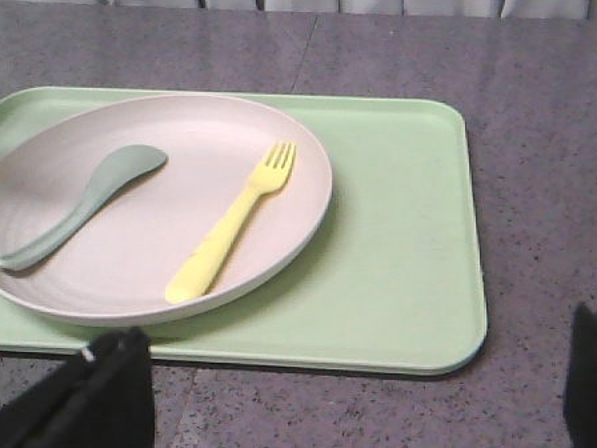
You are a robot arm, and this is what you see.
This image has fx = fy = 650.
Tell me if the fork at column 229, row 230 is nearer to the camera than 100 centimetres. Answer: yes
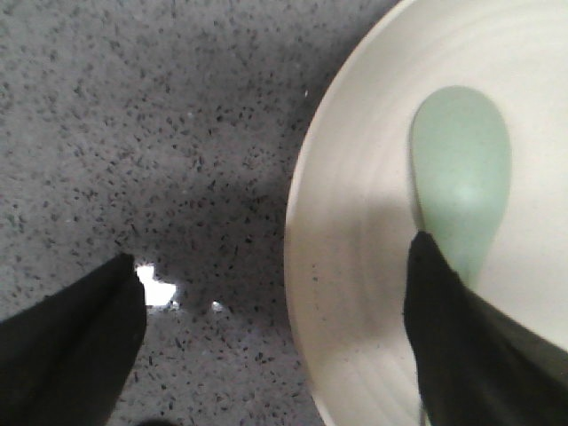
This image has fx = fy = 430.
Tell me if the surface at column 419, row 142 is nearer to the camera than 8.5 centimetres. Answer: no
